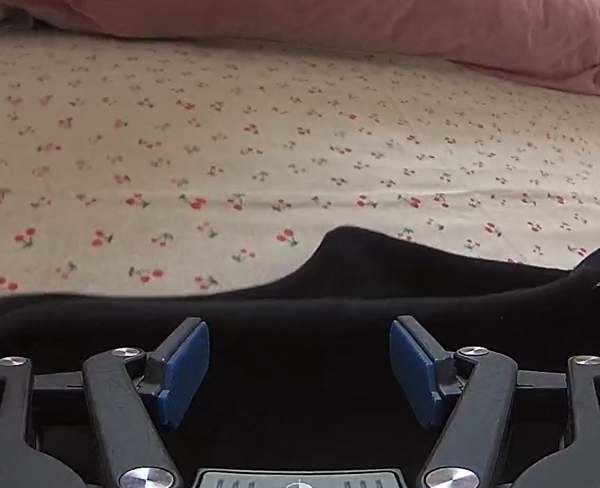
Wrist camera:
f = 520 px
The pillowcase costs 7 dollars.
Input: The surface at column 515, row 320 and the surface at column 249, row 70: which is further from the camera?
Output: the surface at column 249, row 70
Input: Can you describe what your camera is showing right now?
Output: My open gripper with blue pads is in front of a black cloth lying on a cream sheet with a red cherry print, with pink fabric at the back.
Input: How far off is the surface at column 377, row 51 from whoever took this picture? Round it.
Output: approx. 26 inches
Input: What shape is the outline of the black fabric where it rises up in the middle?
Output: A rounded peak
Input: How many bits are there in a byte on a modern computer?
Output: Eight bits
Input: How far into the scene is the cherry-print sheet at column 232, row 152, counting from the camera? Round it.
Output: approx. 15 inches
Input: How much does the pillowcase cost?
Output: The pillowcase costs 7 dollars.
Input: Distance of the surface at column 377, row 51 relative to the cherry-print sheet at column 232, row 152? Round it.
Output: approx. 14 inches
